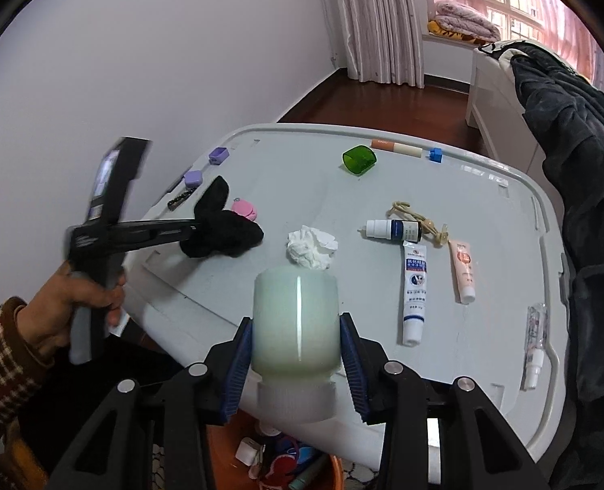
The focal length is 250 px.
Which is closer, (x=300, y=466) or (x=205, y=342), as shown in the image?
(x=205, y=342)

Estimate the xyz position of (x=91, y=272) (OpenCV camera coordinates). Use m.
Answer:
(-0.188, 0.020, 0.162)

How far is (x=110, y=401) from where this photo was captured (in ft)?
0.15

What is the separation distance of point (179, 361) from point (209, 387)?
0.21m

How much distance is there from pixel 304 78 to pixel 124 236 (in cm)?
148.2

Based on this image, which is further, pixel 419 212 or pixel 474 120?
pixel 474 120

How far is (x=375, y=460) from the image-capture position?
0.453ft

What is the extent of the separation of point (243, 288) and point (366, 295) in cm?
13.2

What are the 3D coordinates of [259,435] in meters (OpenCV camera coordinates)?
(-0.081, 0.368, 0.372)

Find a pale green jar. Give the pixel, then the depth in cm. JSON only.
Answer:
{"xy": [294, 317], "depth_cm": 9.3}

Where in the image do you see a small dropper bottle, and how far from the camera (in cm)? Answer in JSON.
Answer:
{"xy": [394, 229], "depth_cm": 26.3}

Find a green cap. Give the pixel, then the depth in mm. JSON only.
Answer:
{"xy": [358, 159], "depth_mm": 340}

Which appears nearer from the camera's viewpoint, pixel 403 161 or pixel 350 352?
pixel 350 352

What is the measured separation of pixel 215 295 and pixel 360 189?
233 mm

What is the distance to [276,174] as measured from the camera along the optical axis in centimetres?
38.6

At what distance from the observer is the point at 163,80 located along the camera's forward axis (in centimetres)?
52.5

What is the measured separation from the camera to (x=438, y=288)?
0.22 m

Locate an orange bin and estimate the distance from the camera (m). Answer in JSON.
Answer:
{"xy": [230, 466], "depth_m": 0.327}

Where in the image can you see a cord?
(415, 218)

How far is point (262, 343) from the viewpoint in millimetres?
90

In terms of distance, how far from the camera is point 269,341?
0.09m

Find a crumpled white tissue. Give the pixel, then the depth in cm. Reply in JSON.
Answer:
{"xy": [310, 248], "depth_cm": 27.6}

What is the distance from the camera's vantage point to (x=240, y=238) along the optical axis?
0.28m
